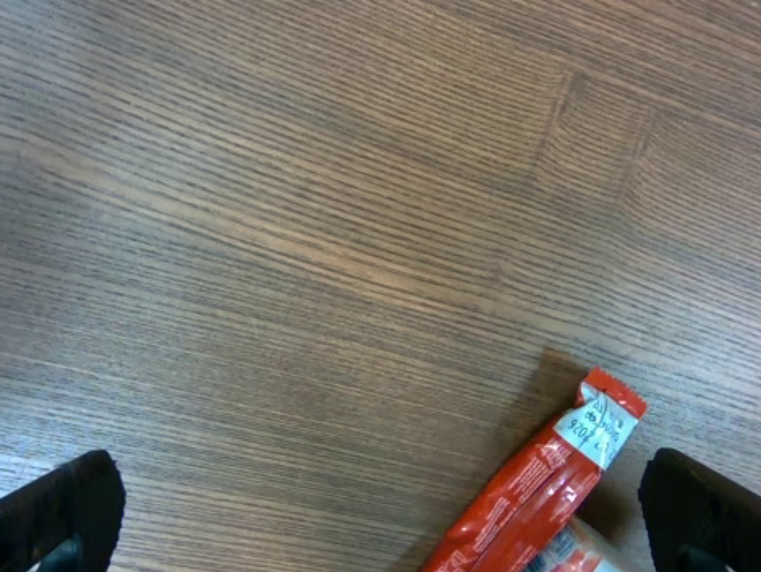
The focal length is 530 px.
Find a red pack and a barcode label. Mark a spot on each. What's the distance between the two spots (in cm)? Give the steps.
Red pack: pixel (518, 512), depth ≈ 19.8 cm
Barcode label: pixel (557, 551), depth ≈ 20.3 cm
Offset in the image plane ≈ 2.4 cm
Depth offset = 20.3 − 19.8 = 0.5 cm
Total distance = √(offset in the image plane² + depth offset²) = √(2.4² + 0.5²) = 2.5 cm
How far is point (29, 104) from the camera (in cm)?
16.5
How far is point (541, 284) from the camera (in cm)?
20.0
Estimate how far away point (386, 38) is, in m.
0.180
